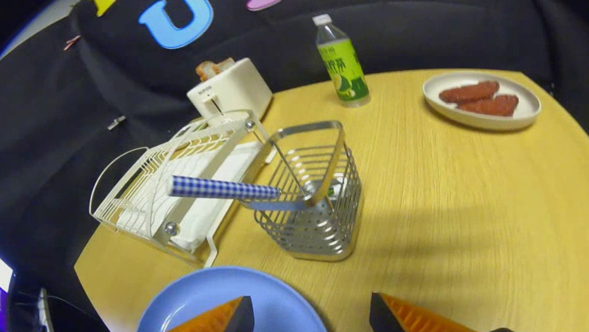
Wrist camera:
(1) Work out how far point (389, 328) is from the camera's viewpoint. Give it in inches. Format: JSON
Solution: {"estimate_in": 3.5}
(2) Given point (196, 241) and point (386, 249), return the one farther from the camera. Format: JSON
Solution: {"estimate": "point (196, 241)"}
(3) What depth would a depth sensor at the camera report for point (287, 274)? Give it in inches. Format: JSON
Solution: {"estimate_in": 8.2}
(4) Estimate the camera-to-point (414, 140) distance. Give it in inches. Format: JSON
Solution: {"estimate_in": 11.4}
